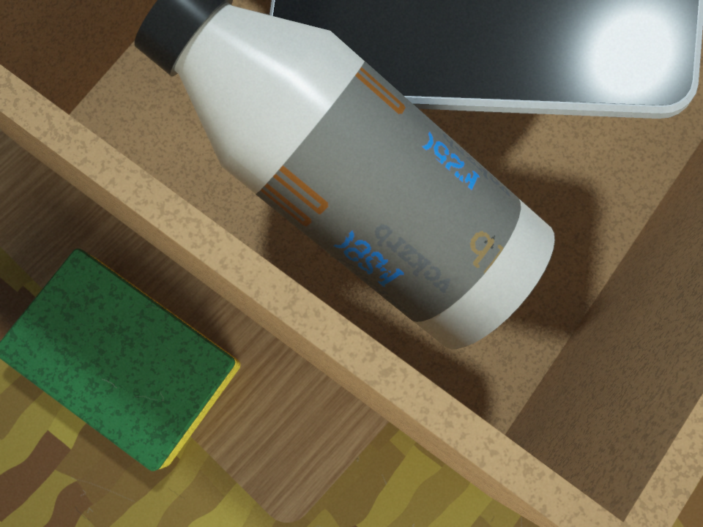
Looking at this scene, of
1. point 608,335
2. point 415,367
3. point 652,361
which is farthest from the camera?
point 415,367

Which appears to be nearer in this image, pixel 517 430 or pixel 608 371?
pixel 608 371

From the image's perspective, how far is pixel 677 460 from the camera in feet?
0.588

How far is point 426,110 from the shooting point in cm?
37.5

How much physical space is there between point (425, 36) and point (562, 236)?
6.56 inches

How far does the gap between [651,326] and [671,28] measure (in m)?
0.103

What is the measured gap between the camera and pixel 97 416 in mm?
318

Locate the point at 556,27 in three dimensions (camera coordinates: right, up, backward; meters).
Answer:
(0.066, 0.076, -0.224)

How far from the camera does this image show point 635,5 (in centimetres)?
21.9

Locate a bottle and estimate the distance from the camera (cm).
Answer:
(353,165), 19.6 cm

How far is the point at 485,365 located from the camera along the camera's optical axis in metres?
0.349

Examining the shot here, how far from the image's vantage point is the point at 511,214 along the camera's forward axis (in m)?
0.212

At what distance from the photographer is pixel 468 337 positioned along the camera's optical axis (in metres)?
0.217

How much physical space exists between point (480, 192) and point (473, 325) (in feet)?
0.133

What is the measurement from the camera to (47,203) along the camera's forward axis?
36.3cm

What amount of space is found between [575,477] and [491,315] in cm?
6.2

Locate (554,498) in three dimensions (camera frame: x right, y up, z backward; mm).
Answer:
(51, -59, -177)

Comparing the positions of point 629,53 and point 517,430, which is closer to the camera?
point 629,53
